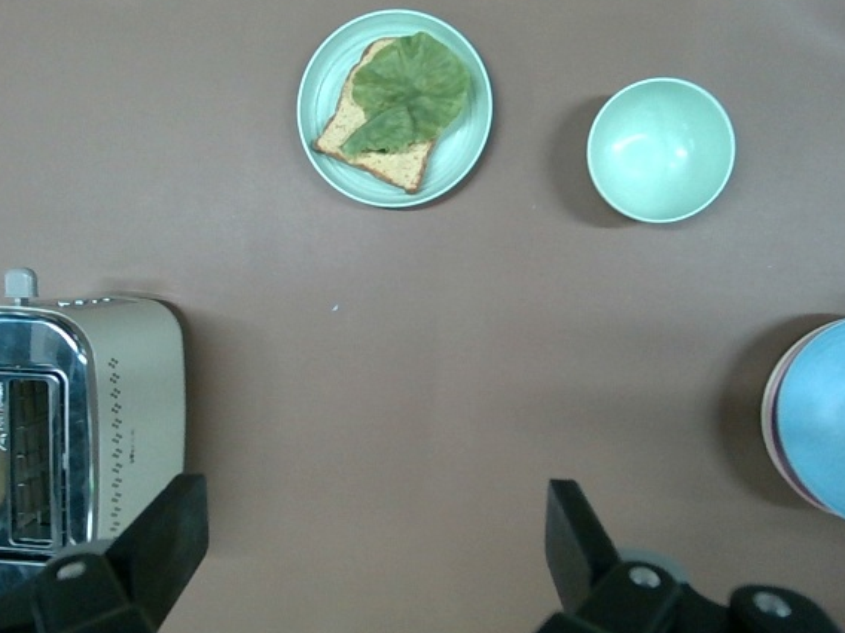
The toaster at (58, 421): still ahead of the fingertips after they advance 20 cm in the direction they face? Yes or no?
yes
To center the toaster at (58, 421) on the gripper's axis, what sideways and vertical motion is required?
left: 28.1 cm / down: 6.9 cm
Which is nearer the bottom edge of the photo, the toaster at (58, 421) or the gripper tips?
the gripper tips
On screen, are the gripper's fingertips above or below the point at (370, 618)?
above
